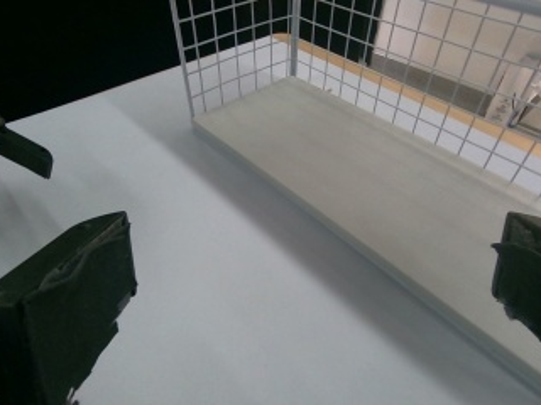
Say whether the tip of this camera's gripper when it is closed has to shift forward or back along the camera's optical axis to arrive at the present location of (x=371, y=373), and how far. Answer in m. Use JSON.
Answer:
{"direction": "forward", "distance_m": 0.111}

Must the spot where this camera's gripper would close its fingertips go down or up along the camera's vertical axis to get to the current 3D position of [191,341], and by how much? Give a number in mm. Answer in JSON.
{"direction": "down", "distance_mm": 85}

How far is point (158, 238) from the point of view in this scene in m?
0.30

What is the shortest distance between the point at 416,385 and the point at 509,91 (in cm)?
154.6

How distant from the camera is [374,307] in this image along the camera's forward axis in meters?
0.25

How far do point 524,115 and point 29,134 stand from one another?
1752 millimetres

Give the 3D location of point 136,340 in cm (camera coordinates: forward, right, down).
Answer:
(24.3, -8.8, 9.1)

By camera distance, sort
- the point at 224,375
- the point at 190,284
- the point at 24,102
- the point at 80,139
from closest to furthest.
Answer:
the point at 224,375 < the point at 190,284 < the point at 80,139 < the point at 24,102

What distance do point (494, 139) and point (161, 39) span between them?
1132mm

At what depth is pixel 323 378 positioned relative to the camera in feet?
0.73

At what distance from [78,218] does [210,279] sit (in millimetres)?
136

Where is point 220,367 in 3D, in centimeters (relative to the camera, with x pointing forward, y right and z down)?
(23.0, -3.1, 10.3)

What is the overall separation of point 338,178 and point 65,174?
0.860ft

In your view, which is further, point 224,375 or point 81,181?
point 81,181

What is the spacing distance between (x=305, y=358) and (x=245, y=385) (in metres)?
0.04

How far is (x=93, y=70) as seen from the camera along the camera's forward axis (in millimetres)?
1145

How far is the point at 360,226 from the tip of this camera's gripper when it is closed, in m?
0.18

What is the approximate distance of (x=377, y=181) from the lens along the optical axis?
0.32 metres

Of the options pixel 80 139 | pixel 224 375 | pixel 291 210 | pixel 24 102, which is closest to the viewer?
pixel 224 375

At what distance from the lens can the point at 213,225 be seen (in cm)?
31.0

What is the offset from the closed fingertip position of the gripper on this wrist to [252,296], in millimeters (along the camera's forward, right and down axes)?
(151, -24, 61)

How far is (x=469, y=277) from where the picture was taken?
251mm

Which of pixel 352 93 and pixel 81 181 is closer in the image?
pixel 81 181

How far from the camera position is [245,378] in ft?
0.74

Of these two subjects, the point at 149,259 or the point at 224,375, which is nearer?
the point at 224,375

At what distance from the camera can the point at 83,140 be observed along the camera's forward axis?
0.40m

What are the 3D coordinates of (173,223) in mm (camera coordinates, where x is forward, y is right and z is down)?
(313, -82, 18)
